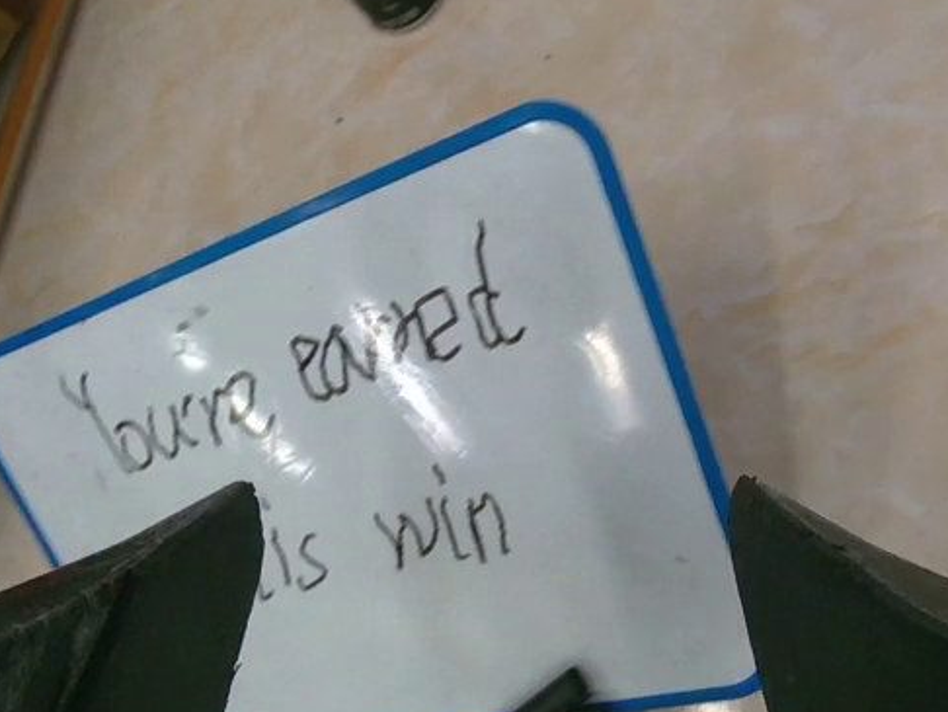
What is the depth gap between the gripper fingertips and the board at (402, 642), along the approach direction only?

40 mm

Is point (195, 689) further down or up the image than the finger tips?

Down

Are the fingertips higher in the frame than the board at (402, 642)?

Yes

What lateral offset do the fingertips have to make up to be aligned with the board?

Left: 43 mm

